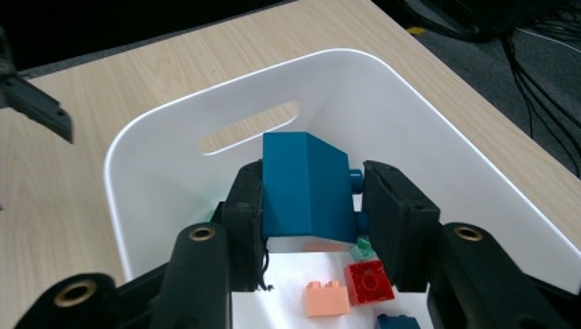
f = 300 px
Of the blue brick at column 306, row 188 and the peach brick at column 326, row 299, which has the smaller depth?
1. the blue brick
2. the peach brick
1. the blue brick
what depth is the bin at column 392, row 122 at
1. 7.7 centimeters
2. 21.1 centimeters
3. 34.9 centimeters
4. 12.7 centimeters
2. 21.1 centimeters
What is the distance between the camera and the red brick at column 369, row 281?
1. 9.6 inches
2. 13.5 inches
1. 9.6 inches
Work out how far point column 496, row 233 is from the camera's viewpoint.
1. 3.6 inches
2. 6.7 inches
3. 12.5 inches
2. 6.7 inches
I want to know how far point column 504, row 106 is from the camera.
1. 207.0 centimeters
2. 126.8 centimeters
2. 126.8 centimeters
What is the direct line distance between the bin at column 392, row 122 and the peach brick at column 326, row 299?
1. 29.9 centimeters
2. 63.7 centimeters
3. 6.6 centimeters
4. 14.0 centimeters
4. 14.0 centimeters
